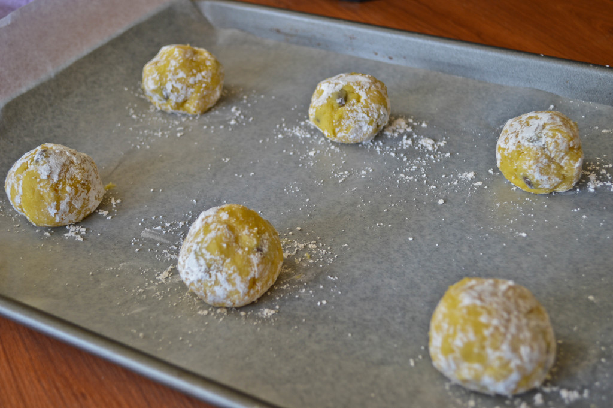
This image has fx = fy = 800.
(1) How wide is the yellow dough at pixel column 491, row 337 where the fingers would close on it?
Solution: 4.1 centimetres
